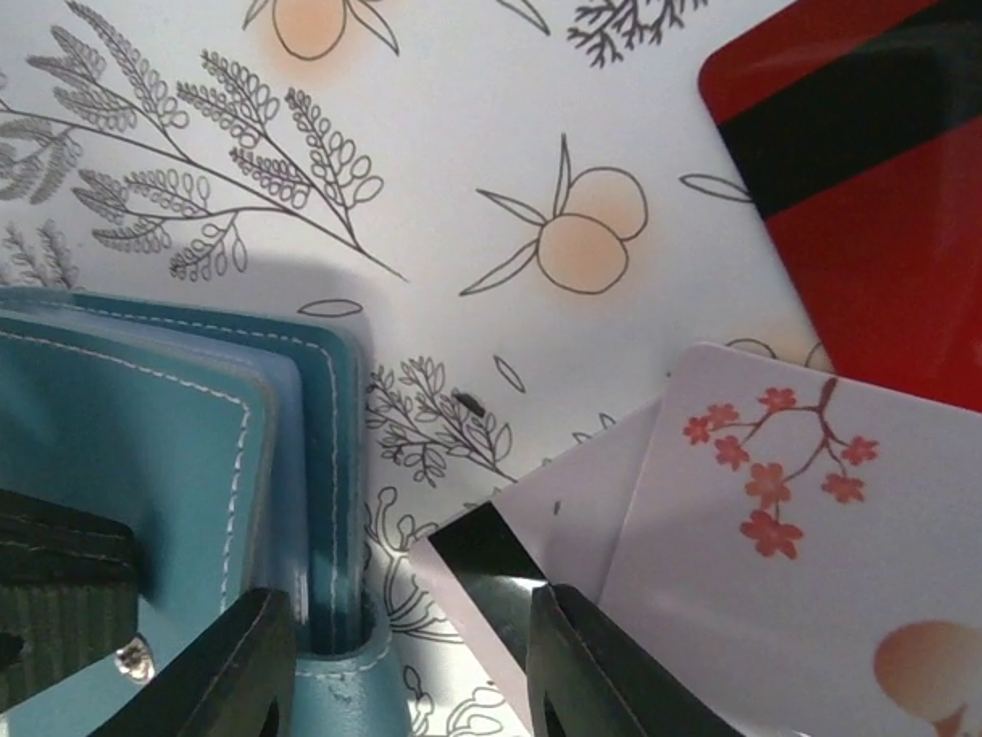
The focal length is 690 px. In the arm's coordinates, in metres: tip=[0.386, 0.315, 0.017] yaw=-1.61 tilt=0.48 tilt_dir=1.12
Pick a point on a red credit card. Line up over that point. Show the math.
Red credit card: at (894, 97)
Going straight down, the gripper lands at: (448, 590)
Gap right in the image ≈ 0.046 m
Gap up in the image ≈ 0.066 m
Image right, in the arm's axes = (cos(yaw), sin(yaw)) = (cos(-1.61), sin(-1.61)) = (-0.039, -0.999)
Image up, in the arm's axes = (-sin(yaw), cos(yaw)) = (0.999, -0.039)
Move = gap right * image right + gap up * image up = 0.046 * (-0.039, -0.999) + 0.066 * (0.999, -0.039) = (0.064, -0.049) m
Target = tip + move = (0.386, 0.315) + (0.064, -0.049) = (0.450, 0.266) m
Distance to move = sqrt(0.064^2 + (-0.049)^2) = 0.081 m
Lined up to begin with (within 0.02 m)? 0.081 >= 0.02, so no
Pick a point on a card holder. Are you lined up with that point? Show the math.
Card holder: at (163, 416)
Going straight down, the gripper lands at: (448, 590)
Gap right in the image ≈ -0.036 m
Gap up in the image ≈ 0.029 m
Image right, in the arm's axes = (cos(yaw), sin(yaw)) = (cos(-1.61), sin(-1.61)) = (-0.039, -0.999)
Image up, in the arm's axes = (-sin(yaw), cos(yaw)) = (0.999, -0.039)
Move = gap right * image right + gap up * image up = -0.036 * (-0.039, -0.999) + 0.029 * (0.999, -0.039) = (0.030, 0.035) m
Target = tip + move = (0.386, 0.315) + (0.030, 0.035) = (0.416, 0.350) m
Distance to move = sqrt(0.030^2 + 0.035^2) = 0.046 m
Lined up (within 0.02 m)? 0.046 >= 0.02, so no
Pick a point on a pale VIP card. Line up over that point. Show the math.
Pale VIP card: at (847, 578)
Going straight down, the gripper lands at: (448, 590)
Gap right in the image ≈ 0.049 m
Gap up in the image ≈ 0.015 m
Image right, in the arm's axes = (cos(yaw), sin(yaw)) = (cos(-1.61), sin(-1.61)) = (-0.039, -0.999)
Image up, in the arm's axes = (-sin(yaw), cos(yaw)) = (0.999, -0.039)
Move = gap right * image right + gap up * image up = 0.049 * (-0.039, -0.999) + 0.015 * (0.999, -0.039) = (0.013, -0.050) m
Target = tip + move = (0.386, 0.315) + (0.013, -0.050) = (0.399, 0.265) m
Distance to move = sqrt(0.013^2 + (-0.050)^2) = 0.052 m
Lined up to begin with (within 0.02 m)? 0.052 >= 0.02, so no
